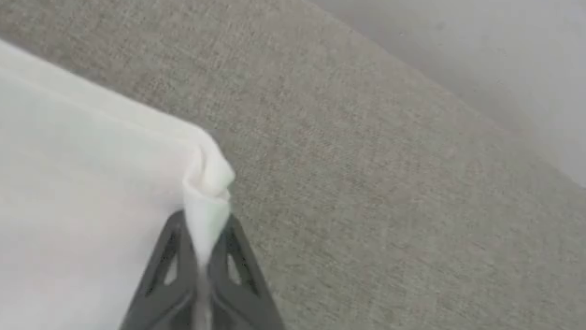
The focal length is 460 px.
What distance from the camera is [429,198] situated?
0.640 feet

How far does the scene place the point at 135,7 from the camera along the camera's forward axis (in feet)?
0.48

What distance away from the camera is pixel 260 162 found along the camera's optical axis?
6.12 inches

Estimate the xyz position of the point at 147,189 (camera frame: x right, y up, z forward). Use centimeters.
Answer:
(-4.1, -0.7, 12.6)

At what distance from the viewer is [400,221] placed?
183mm

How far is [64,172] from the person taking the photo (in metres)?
0.12

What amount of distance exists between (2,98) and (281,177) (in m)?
0.09

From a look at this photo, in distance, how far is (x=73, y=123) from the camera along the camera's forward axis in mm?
121

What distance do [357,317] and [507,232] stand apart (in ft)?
0.30

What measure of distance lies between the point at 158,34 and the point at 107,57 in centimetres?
2.0

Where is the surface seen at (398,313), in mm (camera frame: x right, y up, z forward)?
(36, -52, 171)

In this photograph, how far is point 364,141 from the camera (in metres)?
0.18

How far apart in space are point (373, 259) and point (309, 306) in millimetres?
33

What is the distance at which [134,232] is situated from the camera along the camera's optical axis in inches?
4.65

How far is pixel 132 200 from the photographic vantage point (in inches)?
4.88

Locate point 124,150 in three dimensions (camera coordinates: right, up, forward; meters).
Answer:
(-0.048, 0.004, 0.126)

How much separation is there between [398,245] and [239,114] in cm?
7.6

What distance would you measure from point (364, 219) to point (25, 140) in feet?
0.38
